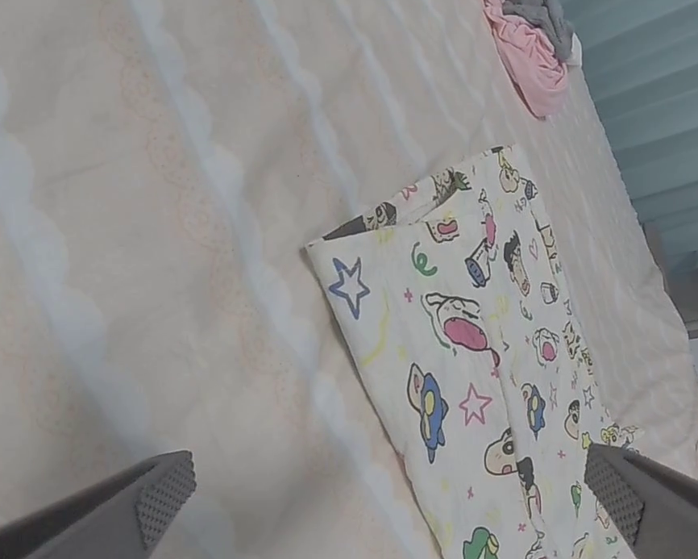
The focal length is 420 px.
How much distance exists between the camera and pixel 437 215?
0.262 metres

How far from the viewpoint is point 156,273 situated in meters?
0.147

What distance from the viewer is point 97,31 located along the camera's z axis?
138mm

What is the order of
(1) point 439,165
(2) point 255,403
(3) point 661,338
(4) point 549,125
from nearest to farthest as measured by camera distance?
(2) point 255,403 < (1) point 439,165 < (4) point 549,125 < (3) point 661,338

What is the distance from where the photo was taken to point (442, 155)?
1.001ft

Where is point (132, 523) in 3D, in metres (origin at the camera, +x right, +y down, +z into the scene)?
(-0.043, 0.048, 0.072)

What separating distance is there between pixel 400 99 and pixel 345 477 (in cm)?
24.6

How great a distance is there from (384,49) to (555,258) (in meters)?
0.288

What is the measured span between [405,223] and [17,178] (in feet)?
0.655

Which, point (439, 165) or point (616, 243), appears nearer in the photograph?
point (439, 165)

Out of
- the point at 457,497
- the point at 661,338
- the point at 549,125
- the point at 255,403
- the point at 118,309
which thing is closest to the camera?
the point at 118,309

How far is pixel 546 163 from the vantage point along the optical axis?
516 mm

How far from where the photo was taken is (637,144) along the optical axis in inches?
50.75

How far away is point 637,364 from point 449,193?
25.13 inches

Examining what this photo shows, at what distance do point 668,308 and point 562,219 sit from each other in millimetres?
642

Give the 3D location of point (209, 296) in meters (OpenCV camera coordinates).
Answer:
(-0.054, 0.007, 0.160)

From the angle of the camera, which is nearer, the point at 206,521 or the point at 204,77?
the point at 206,521

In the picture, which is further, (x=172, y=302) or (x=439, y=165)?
(x=439, y=165)

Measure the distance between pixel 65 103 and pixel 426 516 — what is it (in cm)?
26.0

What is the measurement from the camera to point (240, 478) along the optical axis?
15.4 centimetres

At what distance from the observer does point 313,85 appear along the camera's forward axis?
223 millimetres

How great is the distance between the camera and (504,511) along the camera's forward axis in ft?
0.872

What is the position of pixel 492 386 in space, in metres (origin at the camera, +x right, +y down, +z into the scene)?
(0.092, 0.071, 0.258)
